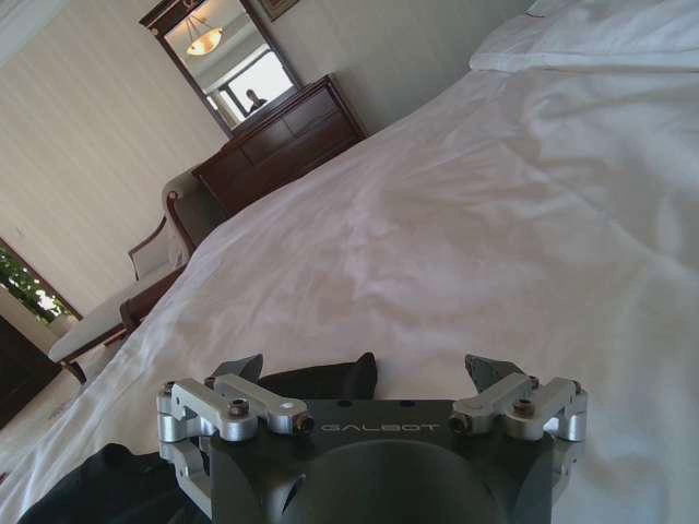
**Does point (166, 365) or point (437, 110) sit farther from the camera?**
point (437, 110)

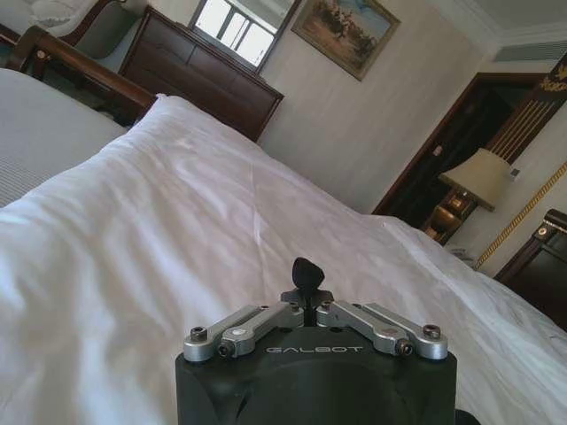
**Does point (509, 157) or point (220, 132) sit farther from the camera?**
point (509, 157)

